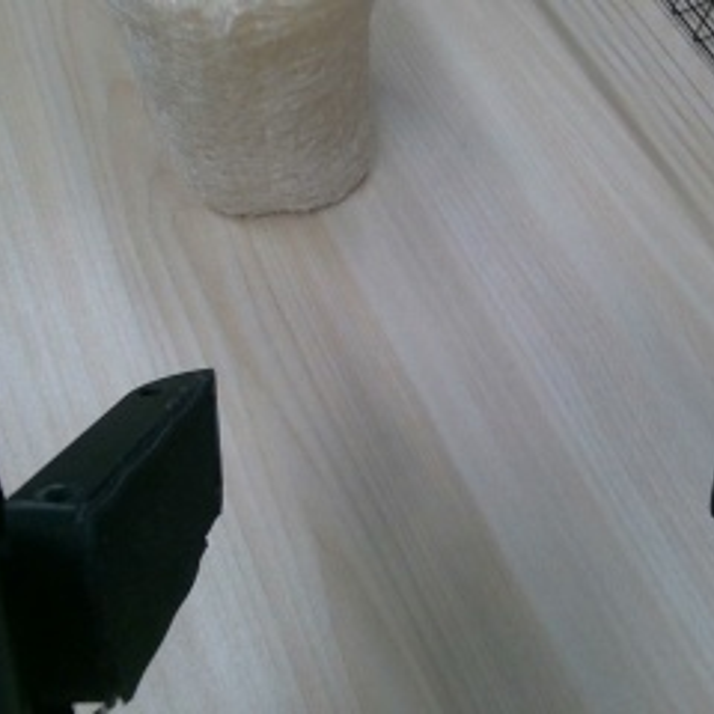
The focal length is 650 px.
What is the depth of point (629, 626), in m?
0.16
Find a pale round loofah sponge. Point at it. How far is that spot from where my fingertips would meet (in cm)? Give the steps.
Where the fingertips would meet: pixel (454, 394), depth ≈ 11.2 cm
Pale round loofah sponge: pixel (254, 66), depth ≈ 14.0 cm
Forward = object depth - fingertip depth = 14.0 - 11.2 = 2.8 cm
Right of the fingertips ≈ -4.1 cm
Down from the fingertips ≈ -7.0 cm
Total distance = sqrt(forward^2 + right^2 + down^2) = sqrt(2.8^2 + (-4.1)^2 + (-7.0)^2) = 8.6 cm
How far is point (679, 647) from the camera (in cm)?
15.7
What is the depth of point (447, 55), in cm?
20.9
